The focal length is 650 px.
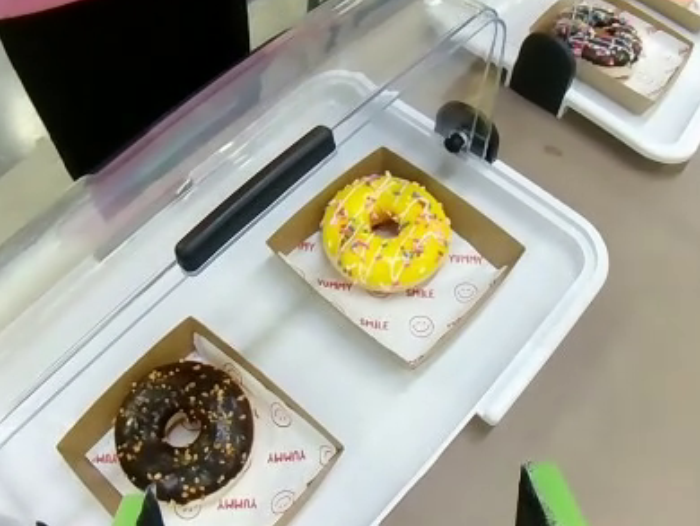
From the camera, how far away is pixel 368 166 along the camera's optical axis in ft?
1.647

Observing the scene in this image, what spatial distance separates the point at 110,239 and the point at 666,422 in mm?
396

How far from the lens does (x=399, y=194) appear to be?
48.0 cm

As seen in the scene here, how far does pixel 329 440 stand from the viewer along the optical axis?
41.7cm

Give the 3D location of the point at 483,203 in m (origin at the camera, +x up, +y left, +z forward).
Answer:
(0.048, -0.107, 0.511)

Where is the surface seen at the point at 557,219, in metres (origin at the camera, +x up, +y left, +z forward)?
(0.034, -0.161, 0.489)

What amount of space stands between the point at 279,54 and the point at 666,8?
52.5 centimetres

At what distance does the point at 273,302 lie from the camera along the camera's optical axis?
47.0 centimetres

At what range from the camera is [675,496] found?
0.405 meters

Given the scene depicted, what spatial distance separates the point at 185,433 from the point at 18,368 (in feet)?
0.575

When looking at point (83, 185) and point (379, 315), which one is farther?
point (379, 315)

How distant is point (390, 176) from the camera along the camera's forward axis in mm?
488

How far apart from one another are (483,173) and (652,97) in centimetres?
22.2

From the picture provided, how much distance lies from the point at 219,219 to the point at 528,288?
0.281 meters

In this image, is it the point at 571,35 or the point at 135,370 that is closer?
the point at 135,370

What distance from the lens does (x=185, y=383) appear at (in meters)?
0.405

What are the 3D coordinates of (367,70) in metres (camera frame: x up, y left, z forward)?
(0.105, -0.010, 0.344)

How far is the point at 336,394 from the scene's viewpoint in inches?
17.18

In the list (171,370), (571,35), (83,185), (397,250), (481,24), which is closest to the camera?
(83,185)

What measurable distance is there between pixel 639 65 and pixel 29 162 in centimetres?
163.5

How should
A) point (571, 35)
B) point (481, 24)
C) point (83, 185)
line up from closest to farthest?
point (83, 185)
point (481, 24)
point (571, 35)

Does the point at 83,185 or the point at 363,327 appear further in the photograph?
the point at 363,327

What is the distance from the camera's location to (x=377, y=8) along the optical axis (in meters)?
0.372
